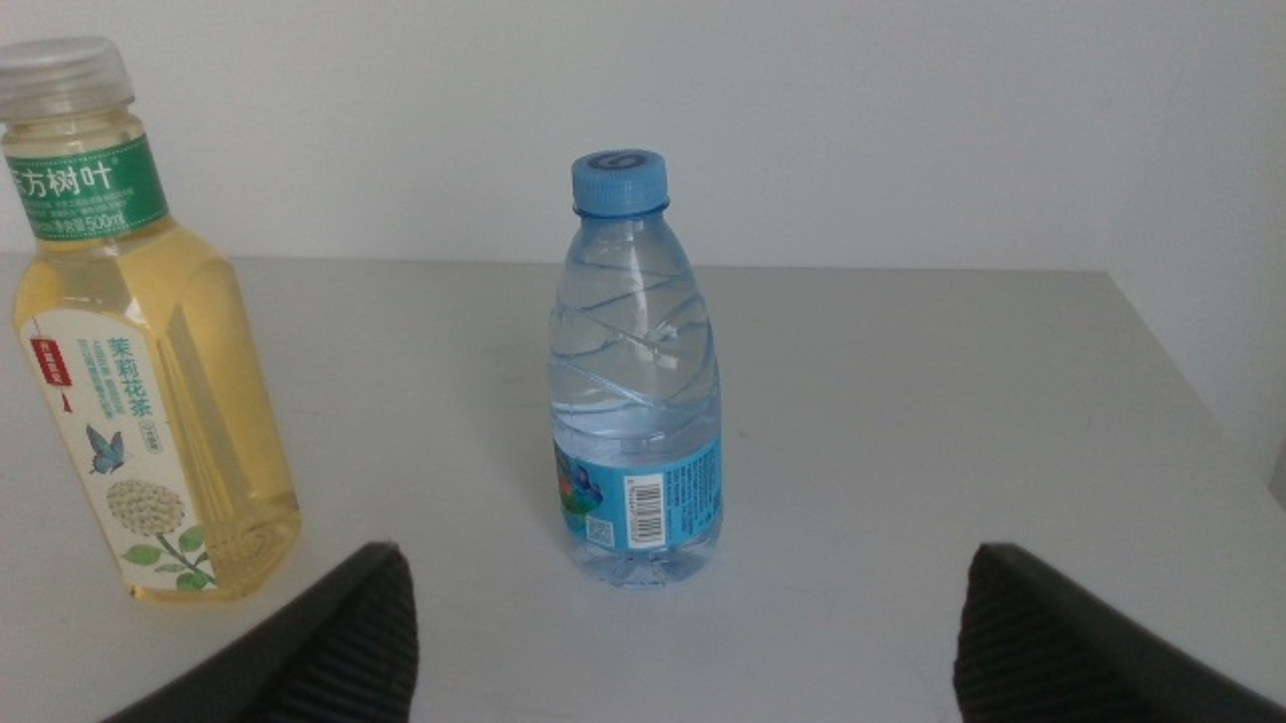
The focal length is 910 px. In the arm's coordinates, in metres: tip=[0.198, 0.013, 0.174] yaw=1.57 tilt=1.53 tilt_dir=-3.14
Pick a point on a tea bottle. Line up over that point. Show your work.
Tea bottle: pixel (131, 344)
Spot straight below the gripper: below the picture
Gap right in the picture ≈ -0.175 m
Gap up in the picture ≈ 0.178 m
Picture right, in the arm's axes = (cos(yaw), sin(yaw)) = (cos(1.57), sin(1.57)) = (0.001, 1.000)
Picture up, in the arm's axes = (-sin(yaw), cos(yaw)) = (-1.000, 0.001)
Move = gap right * picture right + gap up * picture up = -0.175 * (0.001, 1.000) + 0.178 * (-1.000, 0.001) = (-0.178, -0.175) m
Goal = tip + move = (0.198, 0.013) + (-0.178, -0.175) = (0.020, -0.162) m
Length of the move = sqrt((-0.178)^2 + (-0.175)^2) = 0.250 m
Lined up to begin with (within 0.02 m)? 0.250 >= 0.02, so no
